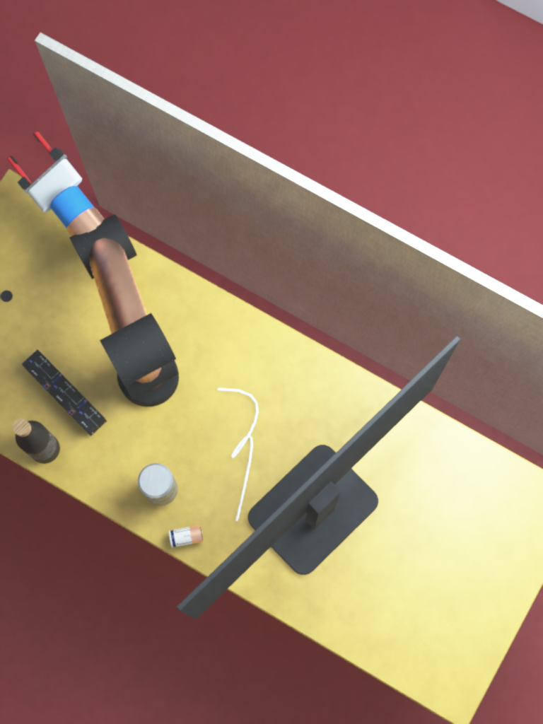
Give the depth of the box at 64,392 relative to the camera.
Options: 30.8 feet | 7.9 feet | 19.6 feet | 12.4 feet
7.9 feet
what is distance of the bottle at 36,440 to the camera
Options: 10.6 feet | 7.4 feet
7.4 feet
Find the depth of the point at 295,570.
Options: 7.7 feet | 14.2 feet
7.7 feet
